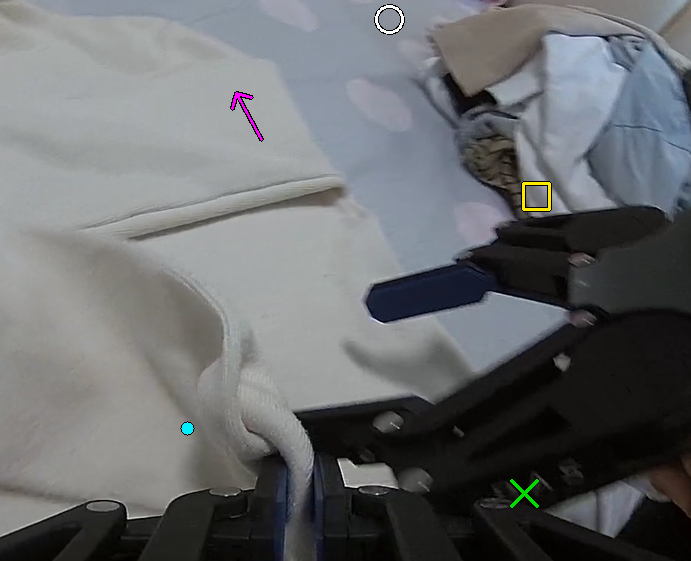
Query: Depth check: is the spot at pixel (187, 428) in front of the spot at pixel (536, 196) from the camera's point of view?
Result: yep
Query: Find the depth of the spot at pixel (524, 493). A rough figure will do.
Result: 12 cm
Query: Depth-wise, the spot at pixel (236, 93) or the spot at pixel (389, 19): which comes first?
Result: the spot at pixel (236, 93)
